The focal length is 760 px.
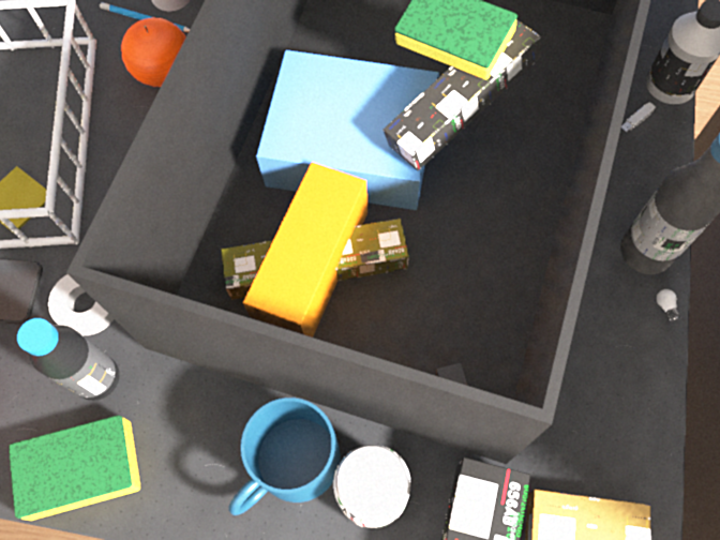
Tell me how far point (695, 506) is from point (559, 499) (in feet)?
1.768

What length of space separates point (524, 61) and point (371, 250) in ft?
0.845

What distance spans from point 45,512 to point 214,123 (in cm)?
42.3

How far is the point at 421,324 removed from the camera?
2.683ft

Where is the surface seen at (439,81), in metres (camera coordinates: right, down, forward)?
(0.084, -0.197, 0.791)

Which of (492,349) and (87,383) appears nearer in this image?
(87,383)

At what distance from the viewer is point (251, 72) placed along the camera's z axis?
863 millimetres

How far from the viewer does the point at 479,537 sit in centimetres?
67.1

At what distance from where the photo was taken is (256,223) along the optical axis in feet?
2.848

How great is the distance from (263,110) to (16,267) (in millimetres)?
335

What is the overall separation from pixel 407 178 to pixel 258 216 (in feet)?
0.602

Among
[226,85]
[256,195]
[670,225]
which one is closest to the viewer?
[670,225]

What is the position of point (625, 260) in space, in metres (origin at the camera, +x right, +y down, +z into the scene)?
(0.298, -0.010, 0.842)

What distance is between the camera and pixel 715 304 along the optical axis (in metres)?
1.185

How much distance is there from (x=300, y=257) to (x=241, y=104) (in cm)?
21.6

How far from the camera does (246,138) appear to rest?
91.1cm

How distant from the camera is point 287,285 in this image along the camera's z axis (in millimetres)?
752

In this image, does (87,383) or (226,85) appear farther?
(226,85)

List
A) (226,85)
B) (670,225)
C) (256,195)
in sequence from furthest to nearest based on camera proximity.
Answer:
(256,195)
(226,85)
(670,225)

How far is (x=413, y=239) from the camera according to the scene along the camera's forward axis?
2.807ft

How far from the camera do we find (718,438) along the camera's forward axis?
3.569 feet

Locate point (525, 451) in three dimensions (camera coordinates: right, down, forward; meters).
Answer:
(0.169, 0.185, 0.767)
